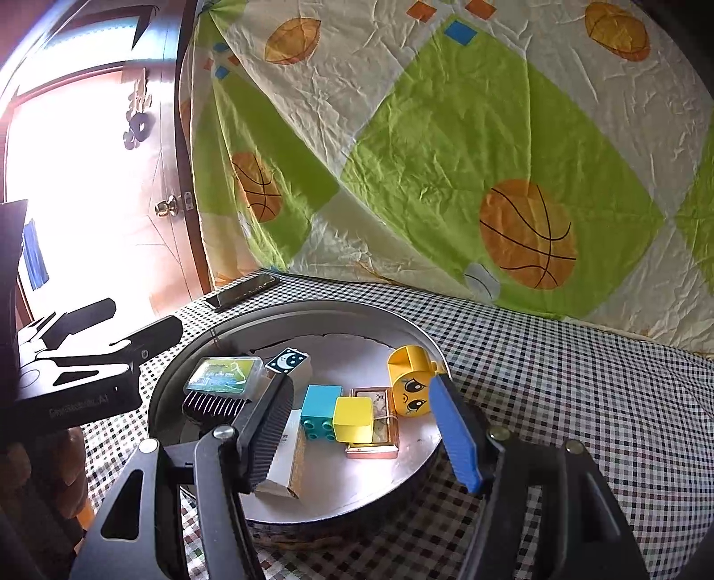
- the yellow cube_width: 3 centimetres
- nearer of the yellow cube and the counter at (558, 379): the yellow cube
